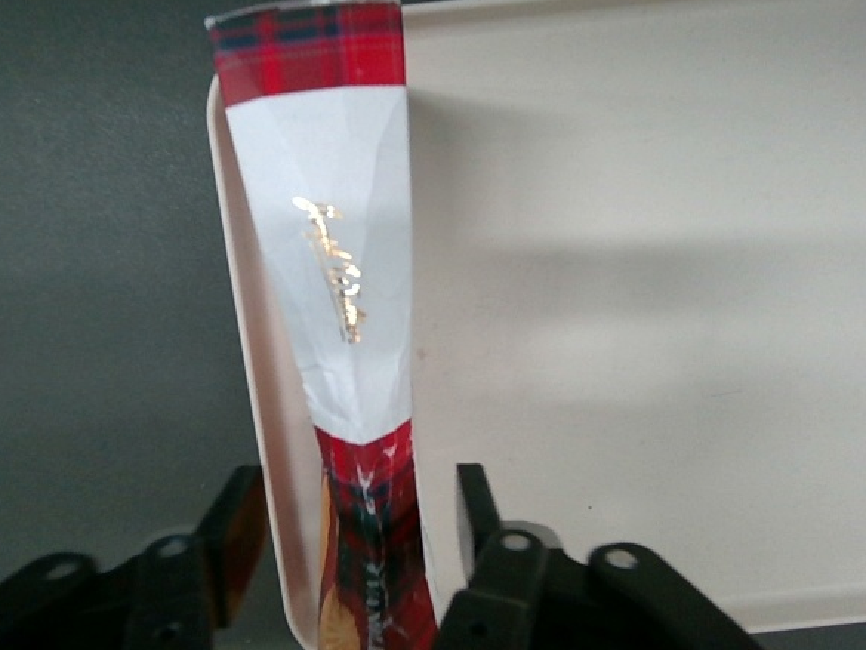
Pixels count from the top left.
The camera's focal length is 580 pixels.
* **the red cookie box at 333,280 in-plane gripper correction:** 1 mm left, 64 mm up
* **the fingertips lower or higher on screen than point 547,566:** higher
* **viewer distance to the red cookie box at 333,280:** 115 mm
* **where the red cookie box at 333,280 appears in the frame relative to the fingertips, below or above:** above
